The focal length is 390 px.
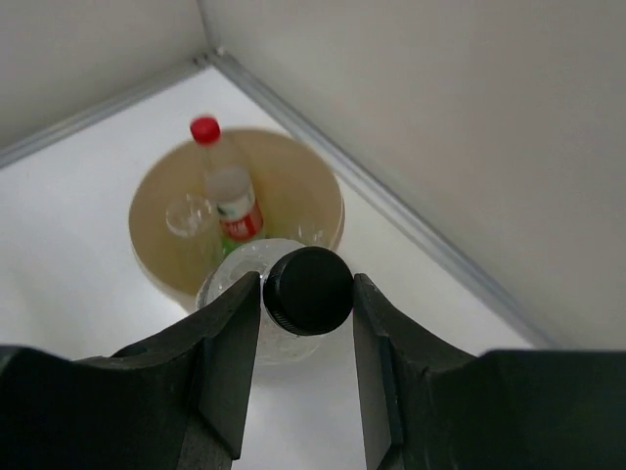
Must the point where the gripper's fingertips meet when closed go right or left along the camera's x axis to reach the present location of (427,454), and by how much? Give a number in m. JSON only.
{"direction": "right", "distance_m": 0.020}

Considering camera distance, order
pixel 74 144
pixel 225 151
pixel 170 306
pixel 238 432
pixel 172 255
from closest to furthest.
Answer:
pixel 238 432 → pixel 172 255 → pixel 225 151 → pixel 170 306 → pixel 74 144

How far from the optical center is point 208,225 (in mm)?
482

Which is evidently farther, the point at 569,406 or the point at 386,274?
the point at 386,274

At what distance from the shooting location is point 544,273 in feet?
1.804

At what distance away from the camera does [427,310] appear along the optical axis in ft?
2.052

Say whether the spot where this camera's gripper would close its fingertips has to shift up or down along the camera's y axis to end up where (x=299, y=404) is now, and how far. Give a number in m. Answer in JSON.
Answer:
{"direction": "down", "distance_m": 0.227}

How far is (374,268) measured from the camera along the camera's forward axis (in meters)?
0.660

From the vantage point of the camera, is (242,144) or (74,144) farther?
(74,144)

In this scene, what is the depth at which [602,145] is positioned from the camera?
15.28 inches

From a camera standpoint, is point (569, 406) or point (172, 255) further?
point (172, 255)

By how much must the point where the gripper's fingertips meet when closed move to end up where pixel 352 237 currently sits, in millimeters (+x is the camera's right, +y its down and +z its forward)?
(61, -10, 542)

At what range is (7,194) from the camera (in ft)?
2.317

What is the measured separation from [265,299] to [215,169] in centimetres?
38.8

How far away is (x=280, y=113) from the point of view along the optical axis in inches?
33.21

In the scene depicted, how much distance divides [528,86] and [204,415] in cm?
46.3

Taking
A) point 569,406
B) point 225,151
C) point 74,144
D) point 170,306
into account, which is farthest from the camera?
point 74,144

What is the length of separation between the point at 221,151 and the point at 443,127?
30.8cm

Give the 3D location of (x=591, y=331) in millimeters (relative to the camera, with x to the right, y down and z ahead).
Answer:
(386, 142, 543)

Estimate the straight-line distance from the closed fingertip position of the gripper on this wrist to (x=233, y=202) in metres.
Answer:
0.375

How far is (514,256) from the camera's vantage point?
1.899 ft

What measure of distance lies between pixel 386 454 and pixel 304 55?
0.733 metres

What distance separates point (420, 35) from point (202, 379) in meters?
0.517

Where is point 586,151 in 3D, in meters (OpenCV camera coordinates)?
(0.282, -0.086, 0.404)

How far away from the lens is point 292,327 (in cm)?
14.0

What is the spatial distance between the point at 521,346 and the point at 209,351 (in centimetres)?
64.4

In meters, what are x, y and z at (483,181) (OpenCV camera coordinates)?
(0.230, -0.072, 0.543)
